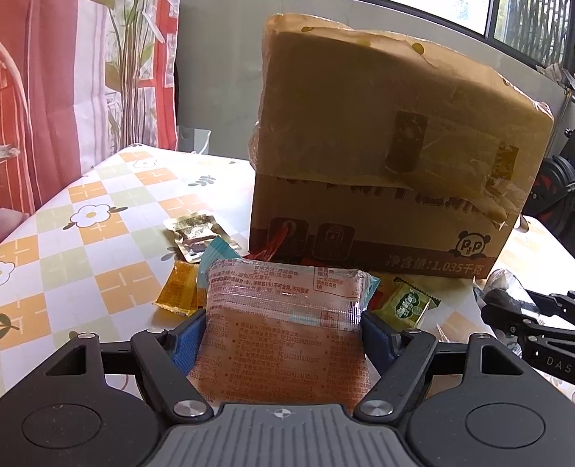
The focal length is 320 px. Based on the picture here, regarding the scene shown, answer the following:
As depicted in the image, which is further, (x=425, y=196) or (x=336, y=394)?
(x=425, y=196)

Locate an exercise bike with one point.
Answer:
(573,190)

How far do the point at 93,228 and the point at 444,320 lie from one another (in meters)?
0.394

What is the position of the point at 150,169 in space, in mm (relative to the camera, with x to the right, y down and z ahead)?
(-222, -105, 474)

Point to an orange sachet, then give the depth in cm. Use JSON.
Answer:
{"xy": [176, 288], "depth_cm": 25.4}

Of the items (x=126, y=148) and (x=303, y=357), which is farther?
(x=126, y=148)

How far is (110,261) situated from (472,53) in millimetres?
1751

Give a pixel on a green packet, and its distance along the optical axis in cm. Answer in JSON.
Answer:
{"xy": [408, 305], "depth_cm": 26.8}

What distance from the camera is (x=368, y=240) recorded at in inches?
11.97

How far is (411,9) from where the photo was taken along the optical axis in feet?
4.024

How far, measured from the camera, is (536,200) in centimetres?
134.1

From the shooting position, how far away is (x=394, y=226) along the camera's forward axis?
295 mm

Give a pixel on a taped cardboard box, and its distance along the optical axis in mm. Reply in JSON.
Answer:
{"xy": [382, 165], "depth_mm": 257}

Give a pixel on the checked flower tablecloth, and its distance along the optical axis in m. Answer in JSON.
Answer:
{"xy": [56, 259], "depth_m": 0.268}

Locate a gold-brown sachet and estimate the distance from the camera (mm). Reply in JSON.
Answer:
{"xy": [196, 235], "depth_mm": 331}

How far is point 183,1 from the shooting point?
1113mm

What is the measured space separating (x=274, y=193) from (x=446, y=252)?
195 millimetres

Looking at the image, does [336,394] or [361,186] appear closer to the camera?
[336,394]

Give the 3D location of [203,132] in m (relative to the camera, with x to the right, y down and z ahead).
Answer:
(-0.317, -0.385, 1.131)

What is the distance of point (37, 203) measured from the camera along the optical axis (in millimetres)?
375

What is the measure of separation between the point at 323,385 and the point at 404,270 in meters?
0.230

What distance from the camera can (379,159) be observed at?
25.5 centimetres

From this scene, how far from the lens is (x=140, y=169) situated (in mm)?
468
